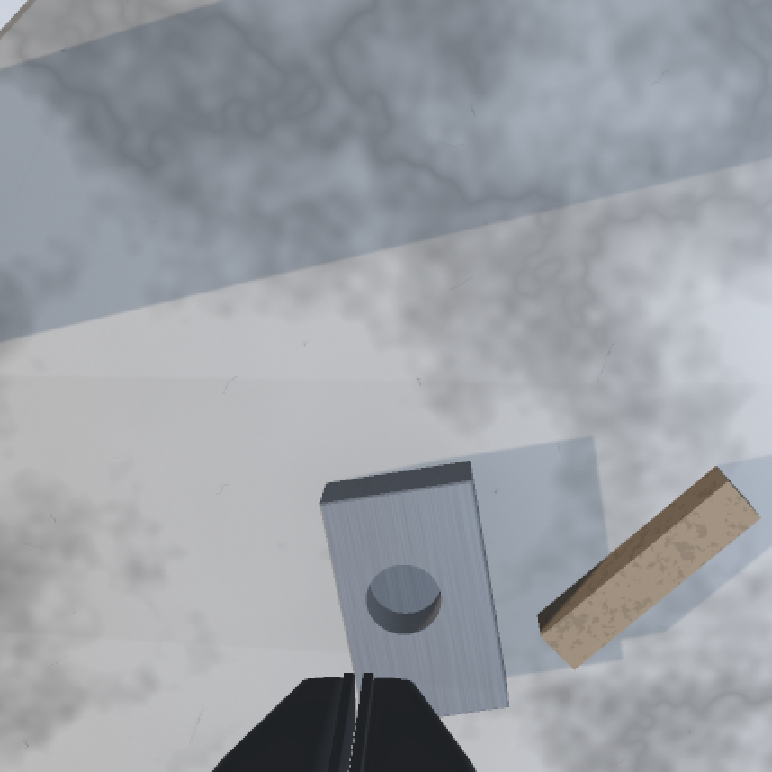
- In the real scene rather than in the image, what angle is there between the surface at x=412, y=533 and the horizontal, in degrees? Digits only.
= 0
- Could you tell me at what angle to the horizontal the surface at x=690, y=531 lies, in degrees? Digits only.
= 0
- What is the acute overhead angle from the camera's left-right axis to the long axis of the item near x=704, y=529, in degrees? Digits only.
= 43
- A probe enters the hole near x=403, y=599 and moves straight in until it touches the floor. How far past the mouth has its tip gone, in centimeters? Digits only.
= 1.4
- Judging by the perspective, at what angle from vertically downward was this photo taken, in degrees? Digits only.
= 14
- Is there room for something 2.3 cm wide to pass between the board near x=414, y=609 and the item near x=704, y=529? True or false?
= false
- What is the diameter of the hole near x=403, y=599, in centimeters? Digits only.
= 2.0
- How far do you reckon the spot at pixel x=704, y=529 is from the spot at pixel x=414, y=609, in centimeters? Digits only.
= 8.3
